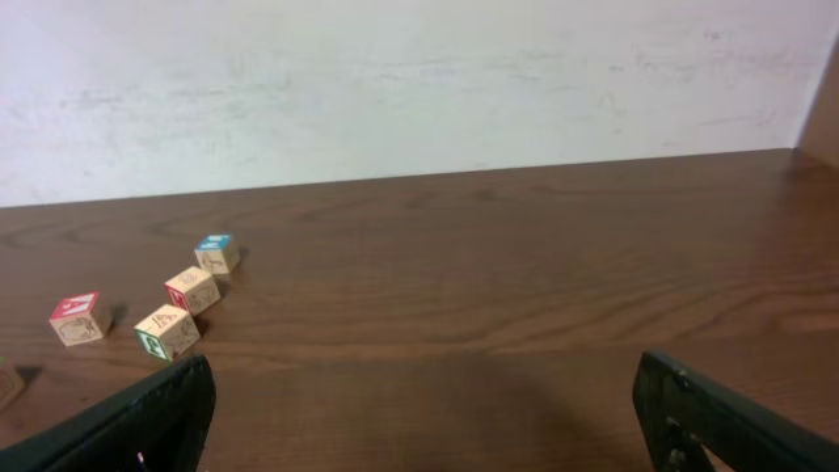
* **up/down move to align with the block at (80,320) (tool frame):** 139mm down.
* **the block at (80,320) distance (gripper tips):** 378mm.
